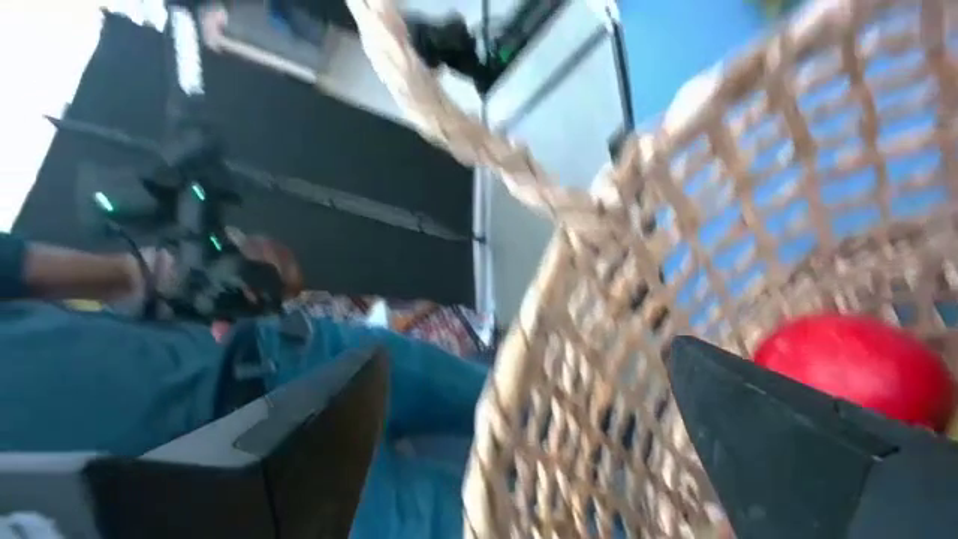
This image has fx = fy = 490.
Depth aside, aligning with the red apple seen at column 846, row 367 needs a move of 15.1cm right and 5.8cm down.
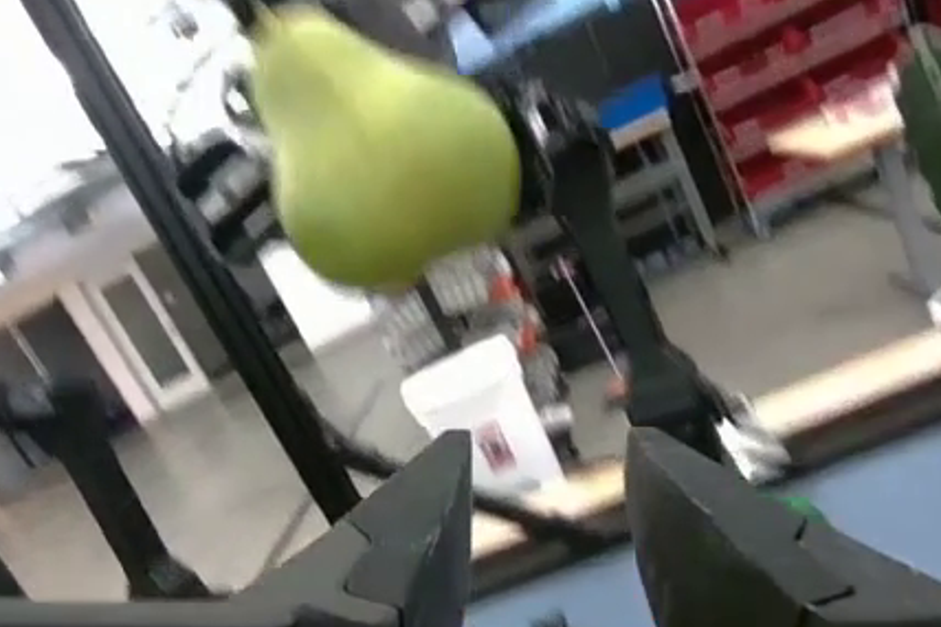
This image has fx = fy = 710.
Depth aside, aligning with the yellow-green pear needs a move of 3.8cm left and 3.5cm up.
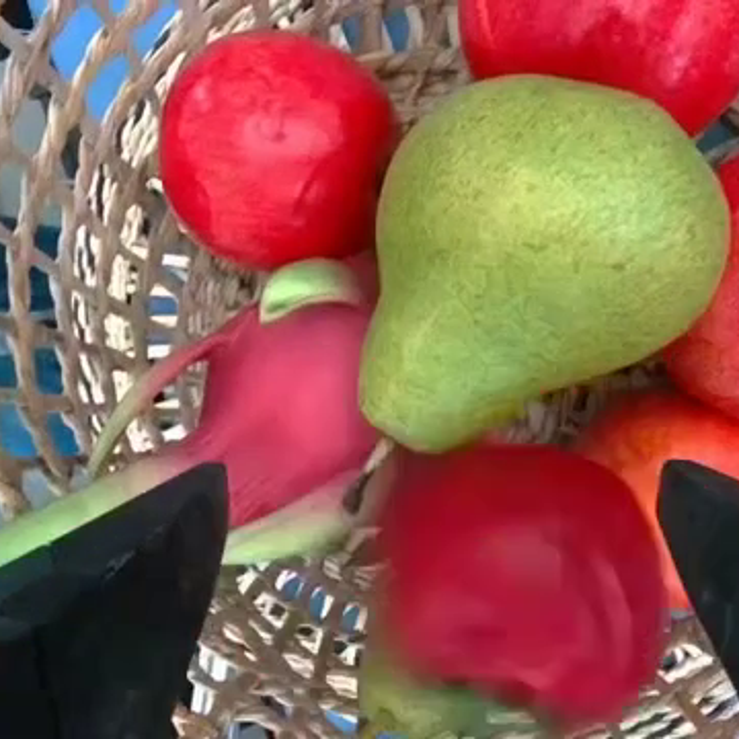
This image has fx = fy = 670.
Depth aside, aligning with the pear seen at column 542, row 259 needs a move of 2.3cm right and 3.0cm up.
